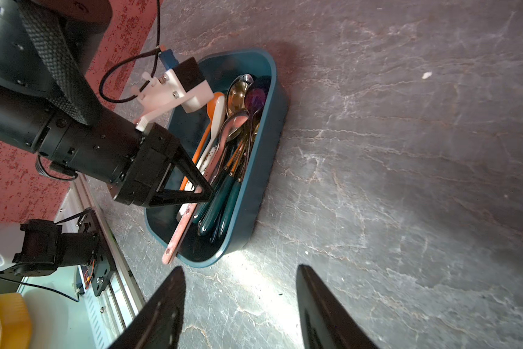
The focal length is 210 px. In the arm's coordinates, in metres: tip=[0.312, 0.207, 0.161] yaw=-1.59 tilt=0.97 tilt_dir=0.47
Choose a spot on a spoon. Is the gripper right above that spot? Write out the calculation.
Spoon: at (184, 230)
Where the gripper would land: (322, 260)
Offset right in the image ≈ -0.133 m
Offset up in the image ≈ 0.027 m
Image right, in the arm's axes = (cos(yaw), sin(yaw)) = (cos(-1.59), sin(-1.59)) = (-0.019, -1.000)
Image up, in the arm's axes = (-sin(yaw), cos(yaw)) = (1.000, -0.019)
Move = offset right · image right + offset up · image up = -0.133 · (-0.019, -1.000) + 0.027 · (1.000, -0.019) = (0.030, 0.132) m
Target = tip + move = (0.312, 0.207) + (0.030, 0.132) = (0.342, 0.339) m
Length of the move = √(0.030² + 0.132²) = 0.135 m
Lined up (within 0.02 m)? 0.135 ≥ 0.02, so no
